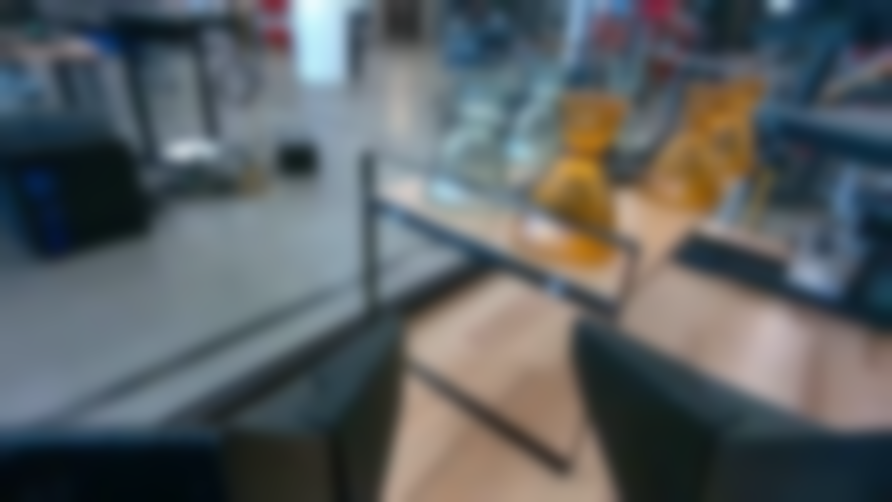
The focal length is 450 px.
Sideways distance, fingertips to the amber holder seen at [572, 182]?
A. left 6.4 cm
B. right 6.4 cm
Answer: B
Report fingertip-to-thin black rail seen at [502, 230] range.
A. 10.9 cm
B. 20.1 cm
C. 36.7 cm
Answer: B
